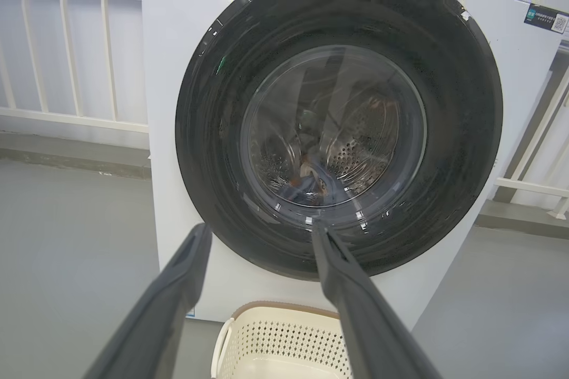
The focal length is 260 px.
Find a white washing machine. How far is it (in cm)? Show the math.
Location: (341, 107)
Opposite edges: (151, 164), (496, 164)
Apparent size = 496 − 151 = 345 px
Actual size ≈ 51.7 cm
Distance = focal length × actual size / apparent size = 260 × 51.7 / 345 = 39.0 cm
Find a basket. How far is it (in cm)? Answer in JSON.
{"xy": [280, 341], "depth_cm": 53.4}
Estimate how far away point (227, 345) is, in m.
0.44
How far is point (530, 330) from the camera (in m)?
0.68
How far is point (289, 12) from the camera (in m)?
0.32
